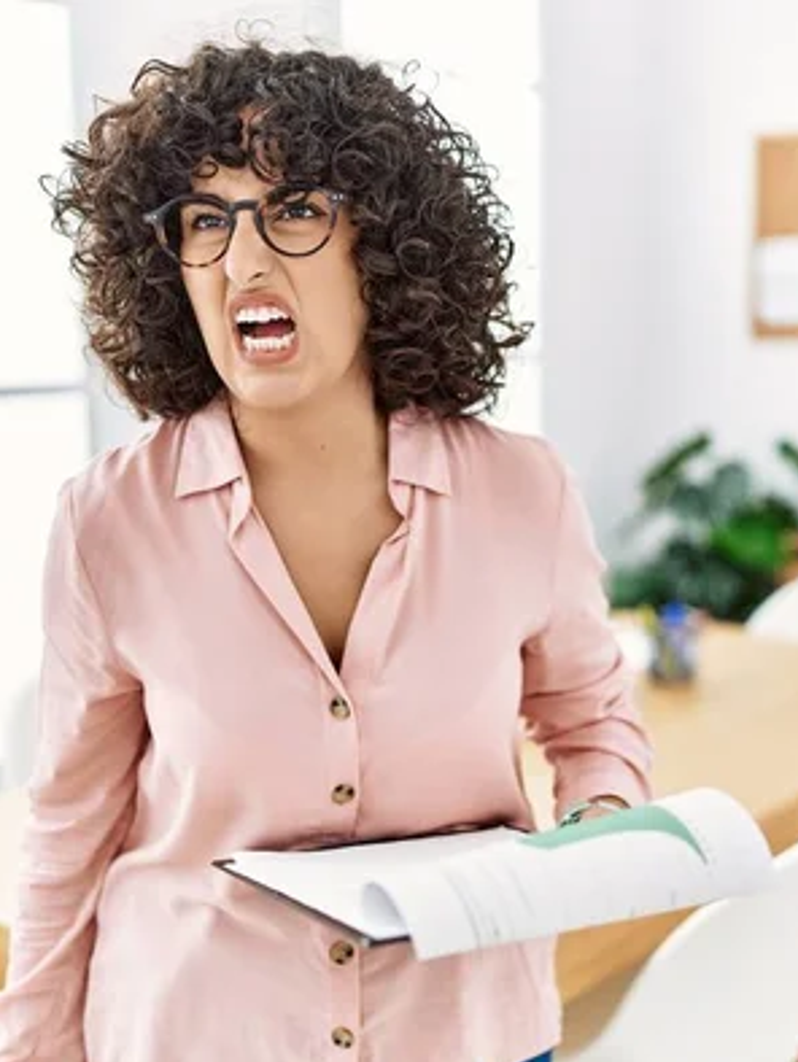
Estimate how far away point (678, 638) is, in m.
2.670
